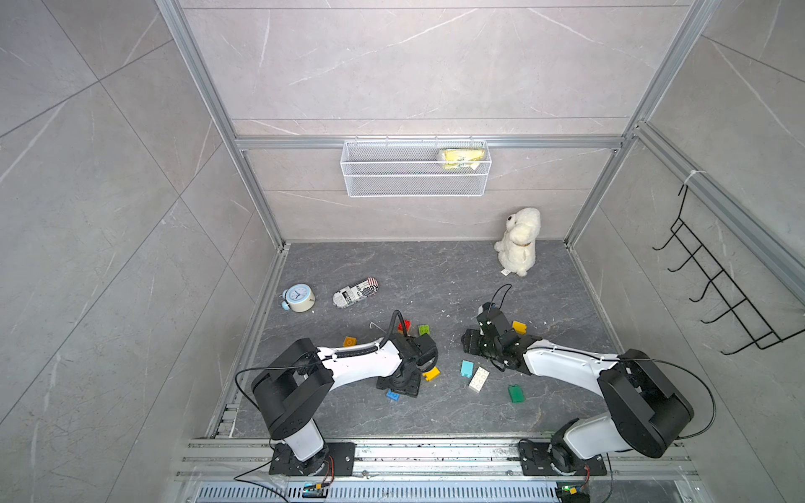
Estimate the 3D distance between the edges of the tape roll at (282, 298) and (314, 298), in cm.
10.3
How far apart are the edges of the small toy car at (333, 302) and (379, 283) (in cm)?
16.5
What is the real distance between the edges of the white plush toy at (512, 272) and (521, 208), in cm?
22.6
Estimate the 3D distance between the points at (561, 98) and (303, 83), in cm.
71.2
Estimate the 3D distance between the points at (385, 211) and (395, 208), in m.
0.039
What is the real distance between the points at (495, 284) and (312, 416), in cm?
79.6
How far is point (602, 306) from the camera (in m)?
1.097
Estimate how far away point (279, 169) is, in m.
1.024
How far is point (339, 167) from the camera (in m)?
0.869
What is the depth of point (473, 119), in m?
0.898
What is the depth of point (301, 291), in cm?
102.9
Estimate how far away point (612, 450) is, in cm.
54.0
